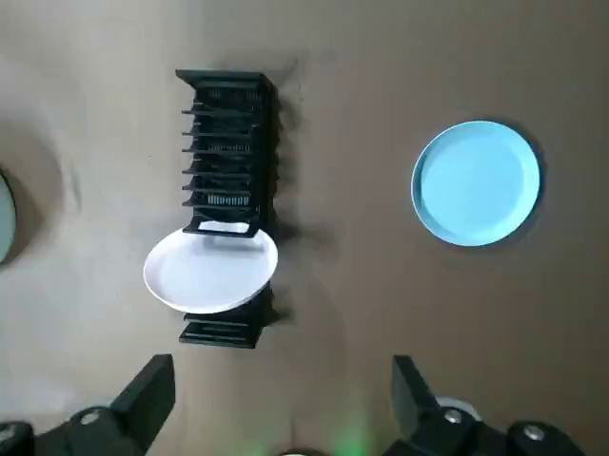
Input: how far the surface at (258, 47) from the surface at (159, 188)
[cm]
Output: It comes to 27.2 cm.
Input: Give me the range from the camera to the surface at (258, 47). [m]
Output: About 0.549 m.
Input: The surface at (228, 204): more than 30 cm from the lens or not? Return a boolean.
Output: True
